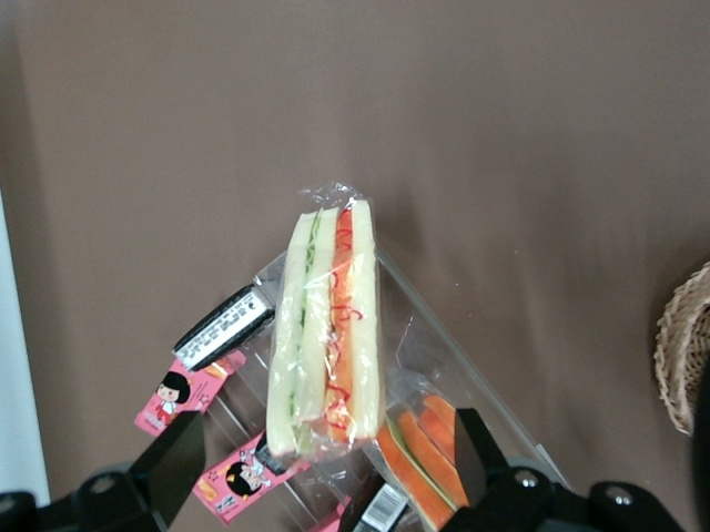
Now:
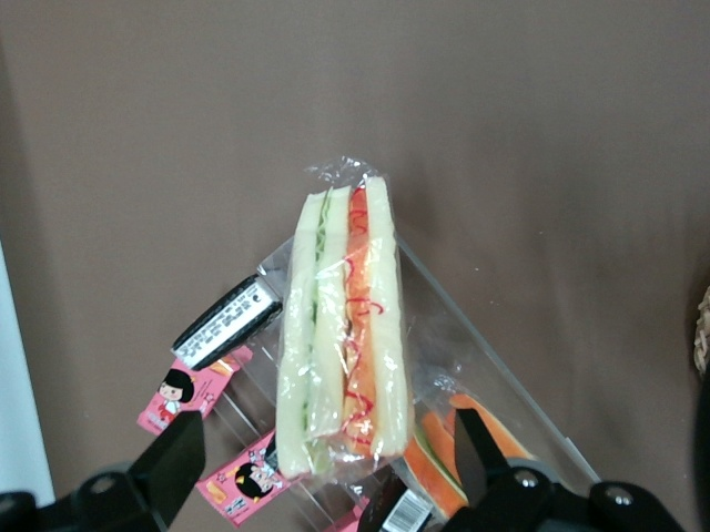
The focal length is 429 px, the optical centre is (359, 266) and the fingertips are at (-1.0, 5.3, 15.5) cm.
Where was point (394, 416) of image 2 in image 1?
[367, 405]
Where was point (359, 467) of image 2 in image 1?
[336, 447]
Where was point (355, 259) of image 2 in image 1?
[339, 272]
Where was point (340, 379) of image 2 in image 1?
[322, 374]
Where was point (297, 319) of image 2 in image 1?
[288, 323]
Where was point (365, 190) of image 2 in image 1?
[351, 211]
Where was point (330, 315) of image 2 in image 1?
[316, 319]
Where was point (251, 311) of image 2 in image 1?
[246, 318]
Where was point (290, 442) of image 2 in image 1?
[278, 426]
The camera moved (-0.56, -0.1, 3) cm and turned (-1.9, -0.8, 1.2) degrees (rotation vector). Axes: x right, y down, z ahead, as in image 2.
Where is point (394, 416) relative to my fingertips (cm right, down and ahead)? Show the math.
Same point in image 1: (367, 405)
Lens distortion: small
Without the rotation = (367, 405) rotated by (1.9, 0.8, -1.2) degrees = (376, 389)
Parallax in y = 389 - 416 = -27 px
Pixels from centre = 389 - 266 = 123 px
Depth = (focal length * move down - pixels from centre * move ahead) / parallax = (429 * (-0.1) - 123 * 3) / (-27) = (-42.9 - 369) / (-27) = -411.9 / (-27) = 15.3 cm
Right of the camera = (x - centre x) * depth / focal length = (394 - 359) * 15.3 / 429 = 1.2 cm
Down from the camera = (y - centre y) * depth / focal length = (416 - 266) * 15.3 / 429 = 5.3 cm
From the fingertips = (right, down, depth) - fingertips = (1.2, 5.3, 15.3) - (-1.0, 5.3, 15.5) = (2.2, 0.0, -0.2) cm
If I closed now, would that point be between the fingertips? maybe
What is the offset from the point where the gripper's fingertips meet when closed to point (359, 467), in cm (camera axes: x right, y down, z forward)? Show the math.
Same point in image 1: (336, 447)
Lens distortion: small
Without the rotation = (336, 447) rotated by (1.9, 0.8, -1.2) degrees = (346, 431)
Parallax in y = 431 - 467 = -36 px
Pixels from centre = 431 - 266 = 165 px
Depth = (focal length * move down - pixels from centre * move ahead) / parallax = (429 * (-0.1) - 165 * 3) / (-36) = (-42.9 - 495) / (-36) = -537.9 / (-36) = 14.9 cm
Right of the camera = (x - centre x) * depth / focal length = (359 - 359) * 14.9 / 429 = 0.0 cm
Down from the camera = (y - centre y) * depth / focal length = (467 - 266) * 14.9 / 429 = 7.0 cm
From the fingertips = (right, down, depth) - fingertips = (0.0, 7.0, 14.9) - (-1.0, 5.3, 15.5) = (1.0, 1.7, -0.6) cm
If I closed now, would that point be between the fingertips? maybe
